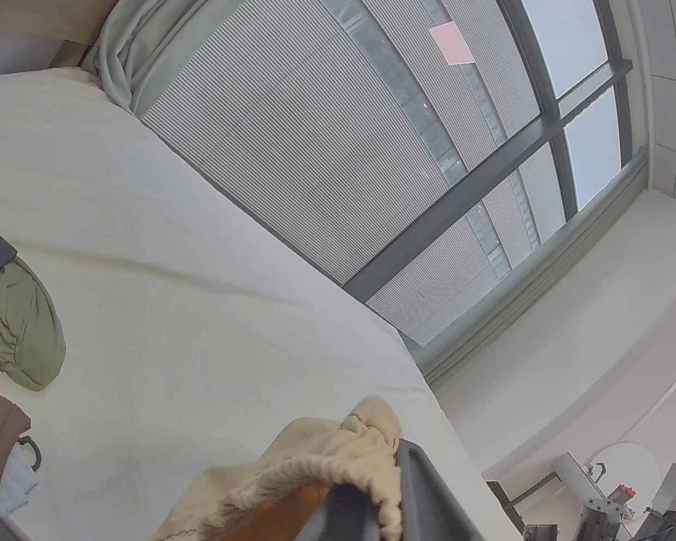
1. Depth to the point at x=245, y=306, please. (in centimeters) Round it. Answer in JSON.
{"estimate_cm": 63}
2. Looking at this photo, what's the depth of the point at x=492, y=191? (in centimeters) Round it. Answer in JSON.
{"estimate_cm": 146}
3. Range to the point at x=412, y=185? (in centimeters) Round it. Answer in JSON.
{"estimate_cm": 143}
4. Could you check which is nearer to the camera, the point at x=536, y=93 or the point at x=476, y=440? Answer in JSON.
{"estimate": "point at x=536, y=93"}
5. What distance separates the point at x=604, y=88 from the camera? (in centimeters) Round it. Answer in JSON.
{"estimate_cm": 117}
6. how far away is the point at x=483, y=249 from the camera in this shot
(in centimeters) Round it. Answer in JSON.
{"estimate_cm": 166}
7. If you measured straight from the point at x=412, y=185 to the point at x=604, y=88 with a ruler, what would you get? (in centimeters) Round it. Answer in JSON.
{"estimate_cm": 155}
